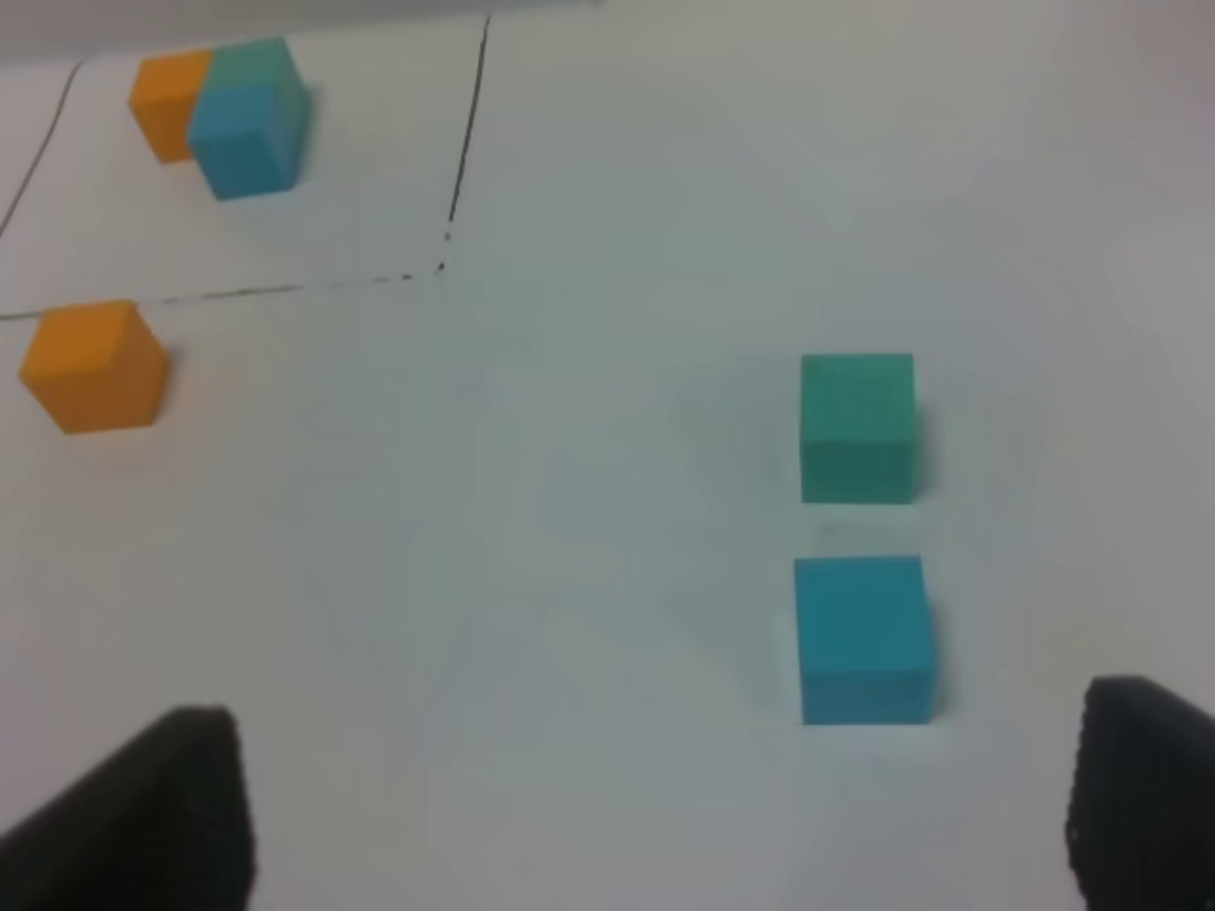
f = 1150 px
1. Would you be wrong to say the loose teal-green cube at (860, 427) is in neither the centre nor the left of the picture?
no
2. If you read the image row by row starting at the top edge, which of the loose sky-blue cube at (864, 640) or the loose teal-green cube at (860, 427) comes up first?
the loose teal-green cube
